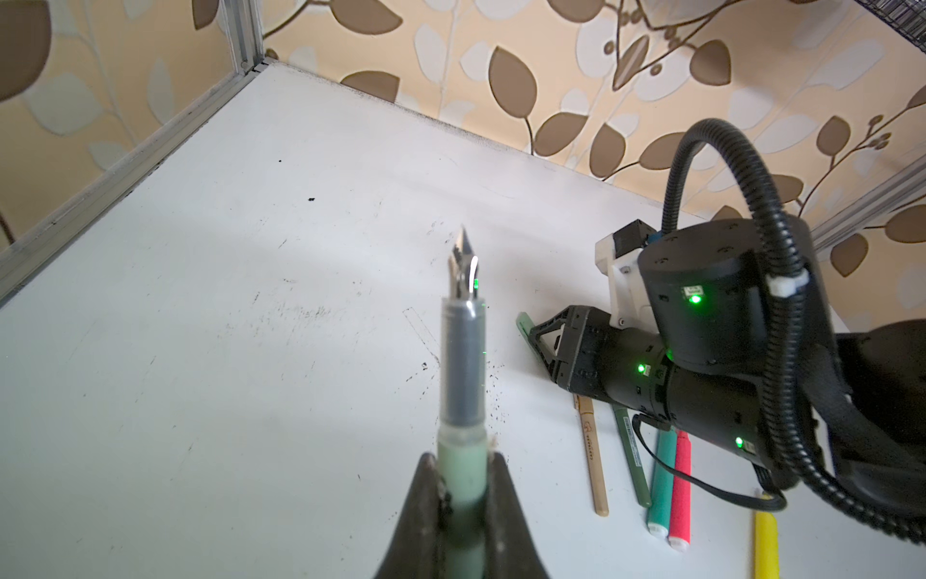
### tcp to the tan pen near (593, 473) along the approach axis, how far
A: 12.6cm
B: 7.9cm
A: 12.6cm

### tell me up or down in the wrist image to point at the tan pen near (593, 473)
A: down
B: up
A: down

### Operator question: how far should I jog the arm left/right and up/down to center on the dark green pen near (638, 475)?
A: 16.4cm to the right; 19.2cm down
B: 16.4cm to the left; 19.2cm down
C: 16.4cm to the right; 19.2cm up
D: 16.4cm to the left; 19.2cm up
A: 16.4cm to the right; 19.2cm down

### The yellow marker near (767, 525) right of the gripper?
A: No
B: Yes
B: Yes

